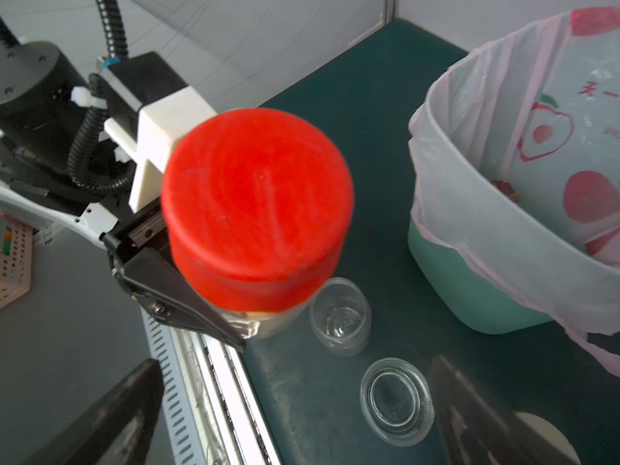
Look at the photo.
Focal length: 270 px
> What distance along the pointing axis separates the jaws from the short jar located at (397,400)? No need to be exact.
6 in ahead.
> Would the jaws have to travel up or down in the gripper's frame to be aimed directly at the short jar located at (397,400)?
Shift down.
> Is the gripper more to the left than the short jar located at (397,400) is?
yep
